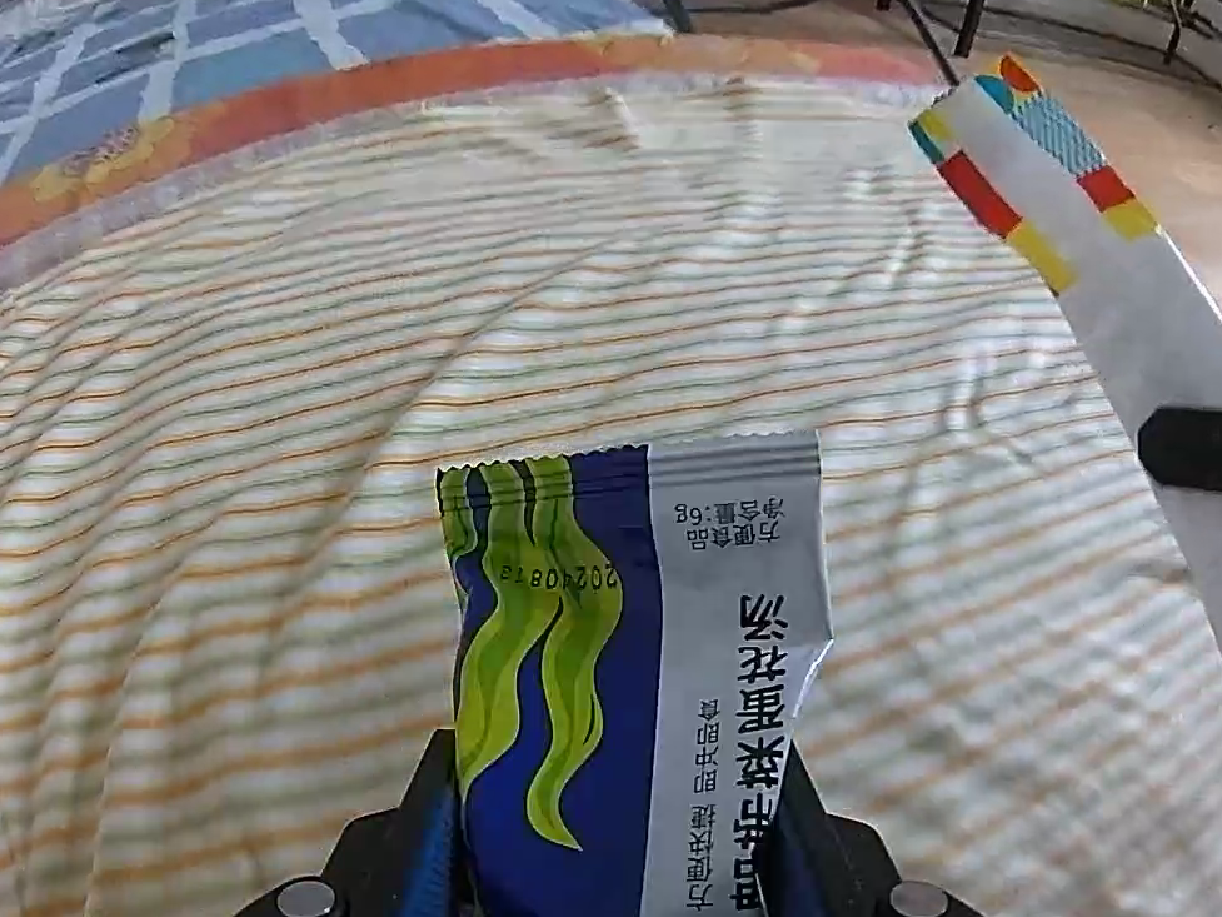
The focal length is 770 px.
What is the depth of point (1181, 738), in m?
0.182
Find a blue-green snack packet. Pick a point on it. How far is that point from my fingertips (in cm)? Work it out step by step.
Where the fingertips would meet: pixel (604, 760), depth ≈ 13.1 cm
Blue-green snack packet: pixel (641, 596), depth ≈ 10.3 cm
Forward = object depth − fingertip depth = 10.3 − 13.1 = -2.8 cm
Right of the fingertips ≈ 0.5 cm
Down from the fingertips ≈ -3.0 cm
Total distance = √(forward² + right² + down²) = √((-2.8)² + 0.5² + (-3.0)²) = 4.1 cm
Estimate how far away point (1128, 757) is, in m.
0.178
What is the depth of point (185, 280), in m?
0.250
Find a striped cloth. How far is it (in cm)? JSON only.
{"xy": [203, 607], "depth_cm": 18.2}
